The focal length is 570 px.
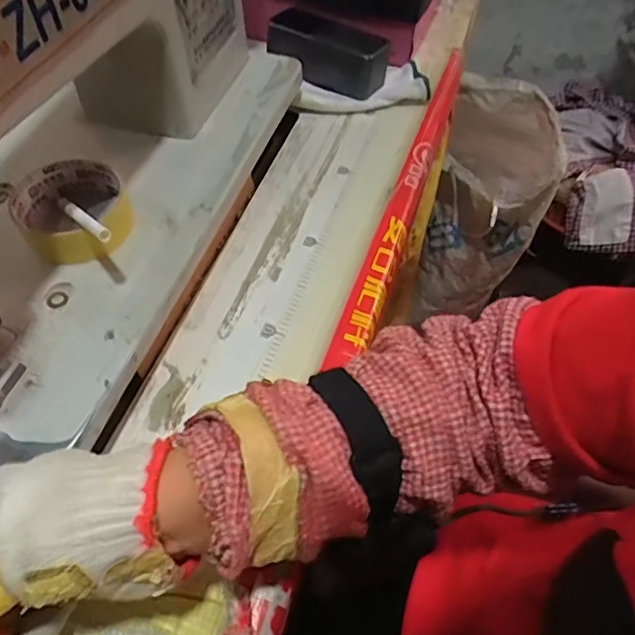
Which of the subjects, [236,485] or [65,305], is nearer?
[236,485]

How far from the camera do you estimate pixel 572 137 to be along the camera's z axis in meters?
1.012

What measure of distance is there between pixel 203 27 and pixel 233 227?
16.4 cm

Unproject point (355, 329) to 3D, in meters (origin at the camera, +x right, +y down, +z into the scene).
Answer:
(0.029, 0.009, 0.439)

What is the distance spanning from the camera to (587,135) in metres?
1.012

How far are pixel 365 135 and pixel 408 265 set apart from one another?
25.5 cm

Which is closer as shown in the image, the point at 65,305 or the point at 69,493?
the point at 69,493

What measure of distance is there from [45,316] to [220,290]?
0.137 meters

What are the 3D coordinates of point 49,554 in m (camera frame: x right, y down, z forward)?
(-0.103, 0.091, 0.218)

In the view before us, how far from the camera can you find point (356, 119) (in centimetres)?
60.7

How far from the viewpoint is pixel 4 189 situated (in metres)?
0.460

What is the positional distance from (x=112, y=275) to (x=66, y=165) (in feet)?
0.337

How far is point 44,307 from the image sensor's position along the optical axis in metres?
0.387

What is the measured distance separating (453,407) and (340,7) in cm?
50.2

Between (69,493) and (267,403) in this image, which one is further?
(267,403)

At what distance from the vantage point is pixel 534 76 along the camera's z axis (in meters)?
1.256

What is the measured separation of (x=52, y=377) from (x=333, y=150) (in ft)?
1.154

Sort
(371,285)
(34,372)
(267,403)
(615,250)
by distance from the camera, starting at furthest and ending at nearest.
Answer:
(615,250)
(371,285)
(34,372)
(267,403)

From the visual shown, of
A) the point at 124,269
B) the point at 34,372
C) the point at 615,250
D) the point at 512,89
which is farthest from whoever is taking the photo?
the point at 615,250

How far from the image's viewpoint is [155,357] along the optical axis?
16.77 inches

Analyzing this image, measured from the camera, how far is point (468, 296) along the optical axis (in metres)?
1.001

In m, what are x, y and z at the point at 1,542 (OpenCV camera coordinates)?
(-0.122, 0.087, 0.218)

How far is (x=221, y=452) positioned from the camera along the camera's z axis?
250 mm
